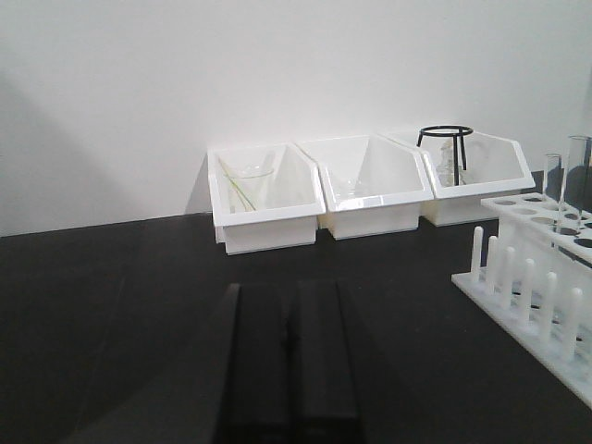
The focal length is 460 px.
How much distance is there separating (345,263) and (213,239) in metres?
0.221

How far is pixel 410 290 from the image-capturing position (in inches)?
20.28

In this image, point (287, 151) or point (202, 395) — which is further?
point (287, 151)

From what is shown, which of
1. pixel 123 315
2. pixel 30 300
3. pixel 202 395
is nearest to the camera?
pixel 202 395

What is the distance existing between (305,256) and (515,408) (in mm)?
322

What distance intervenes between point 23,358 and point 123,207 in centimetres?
38.7

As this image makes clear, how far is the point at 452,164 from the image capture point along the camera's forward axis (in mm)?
717

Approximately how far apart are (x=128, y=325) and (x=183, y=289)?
8.3cm

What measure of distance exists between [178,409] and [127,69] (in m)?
0.752

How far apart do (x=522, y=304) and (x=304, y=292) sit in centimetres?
40.0

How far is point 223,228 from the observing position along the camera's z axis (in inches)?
24.33

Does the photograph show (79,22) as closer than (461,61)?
Yes

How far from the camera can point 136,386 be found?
397mm

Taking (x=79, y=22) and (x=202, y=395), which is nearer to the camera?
(x=202, y=395)

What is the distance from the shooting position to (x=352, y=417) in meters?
0.069

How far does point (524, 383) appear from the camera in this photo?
36.8 centimetres

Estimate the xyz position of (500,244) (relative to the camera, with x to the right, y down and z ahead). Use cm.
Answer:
(22.4, 4.4, 48.1)

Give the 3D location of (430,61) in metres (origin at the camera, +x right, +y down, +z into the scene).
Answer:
(0.260, -0.256, 0.828)

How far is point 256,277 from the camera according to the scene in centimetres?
57.3

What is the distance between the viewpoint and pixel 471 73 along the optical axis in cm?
85.0

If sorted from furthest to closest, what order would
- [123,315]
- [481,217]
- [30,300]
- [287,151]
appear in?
[287,151] > [481,217] > [30,300] > [123,315]

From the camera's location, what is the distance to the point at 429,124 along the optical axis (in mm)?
867

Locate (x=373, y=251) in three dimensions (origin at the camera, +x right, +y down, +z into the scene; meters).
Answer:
(0.118, 0.066, 0.621)
